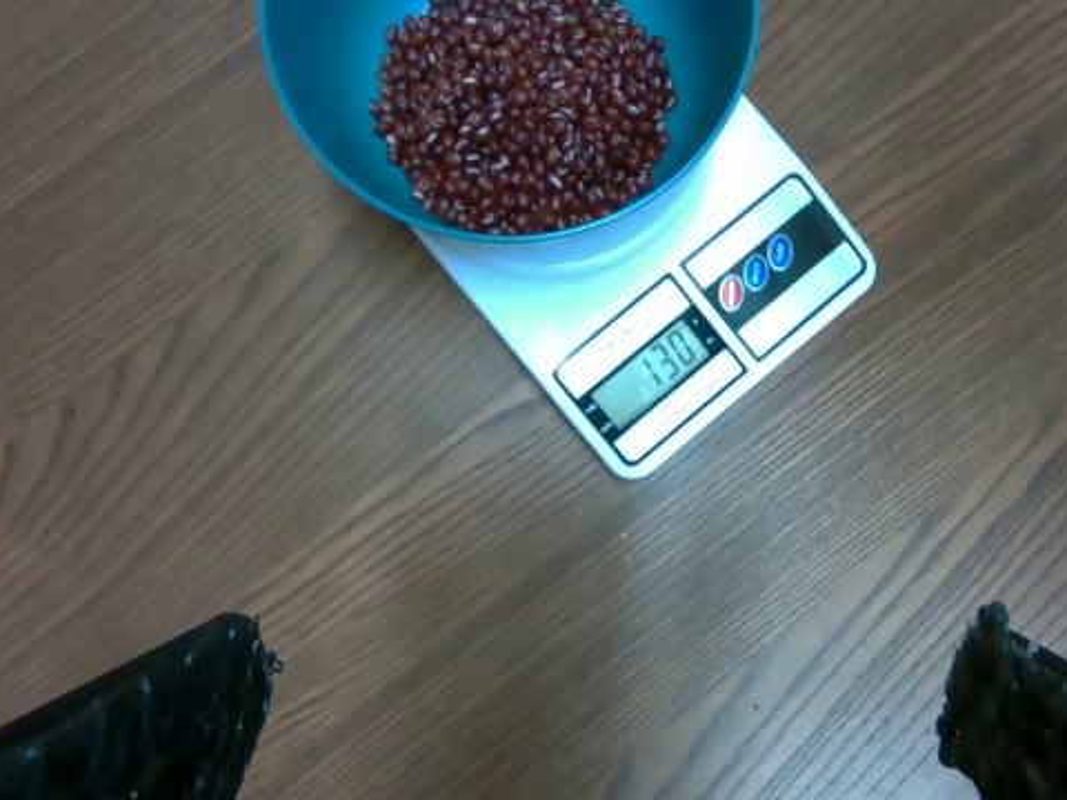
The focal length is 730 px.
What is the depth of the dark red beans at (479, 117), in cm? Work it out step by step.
True size ~ 11.8 cm
Edge pixels: (374, 117), (665, 117)
Size in pixels = 665 - 374 = 291 px
Distance from the camera = focal length * true size / size in pixels = 730 * 11.8 / 291 = 29.6 cm
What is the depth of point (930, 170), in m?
0.34
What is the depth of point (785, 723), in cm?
32.3
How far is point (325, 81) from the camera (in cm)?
26.3
